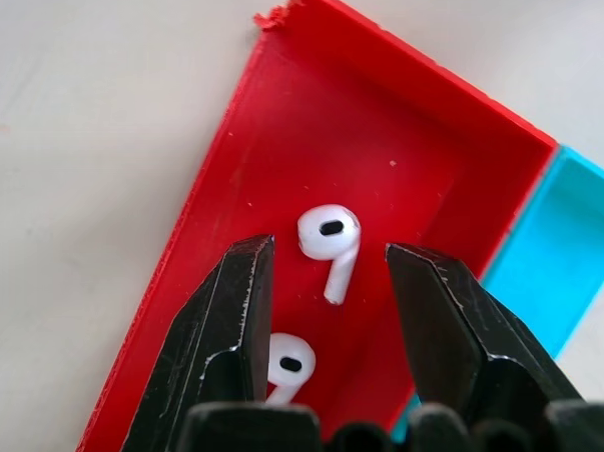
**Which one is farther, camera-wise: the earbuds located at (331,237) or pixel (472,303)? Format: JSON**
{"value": "earbuds located at (331,237)"}

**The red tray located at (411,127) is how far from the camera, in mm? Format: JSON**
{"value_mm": 114}

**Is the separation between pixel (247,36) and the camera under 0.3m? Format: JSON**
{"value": true}

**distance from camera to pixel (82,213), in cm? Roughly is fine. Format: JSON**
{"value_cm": 11}

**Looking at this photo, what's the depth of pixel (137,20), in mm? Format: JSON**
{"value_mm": 103}

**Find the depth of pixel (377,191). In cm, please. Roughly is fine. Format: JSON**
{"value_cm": 12}

